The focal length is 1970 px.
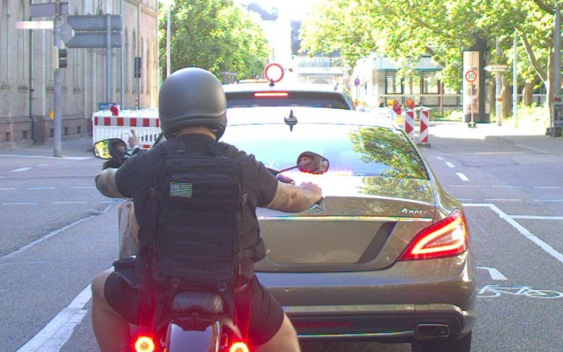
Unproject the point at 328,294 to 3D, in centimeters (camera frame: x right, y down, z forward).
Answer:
(23, 57, 958)

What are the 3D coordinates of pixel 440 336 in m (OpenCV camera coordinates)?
(0.79, 0.79, 9.78)

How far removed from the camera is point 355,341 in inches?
380

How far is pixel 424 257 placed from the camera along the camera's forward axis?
9752 mm

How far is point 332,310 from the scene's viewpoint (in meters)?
9.59

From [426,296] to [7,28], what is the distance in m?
45.4

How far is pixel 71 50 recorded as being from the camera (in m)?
63.8

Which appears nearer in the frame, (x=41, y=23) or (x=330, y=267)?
(x=330, y=267)

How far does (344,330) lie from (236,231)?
2593 mm

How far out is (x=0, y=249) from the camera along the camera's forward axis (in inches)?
789

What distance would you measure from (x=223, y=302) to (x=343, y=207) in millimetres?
2663

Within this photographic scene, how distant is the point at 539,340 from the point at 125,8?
66.3 m

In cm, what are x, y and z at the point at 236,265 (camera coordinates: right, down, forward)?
(-16, 32, 709)

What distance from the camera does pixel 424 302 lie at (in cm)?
969

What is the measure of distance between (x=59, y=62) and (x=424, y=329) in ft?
171

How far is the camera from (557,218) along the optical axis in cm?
2469

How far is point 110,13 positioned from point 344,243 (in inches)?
2190

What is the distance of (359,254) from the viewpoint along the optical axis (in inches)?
384

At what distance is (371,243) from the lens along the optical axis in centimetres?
971
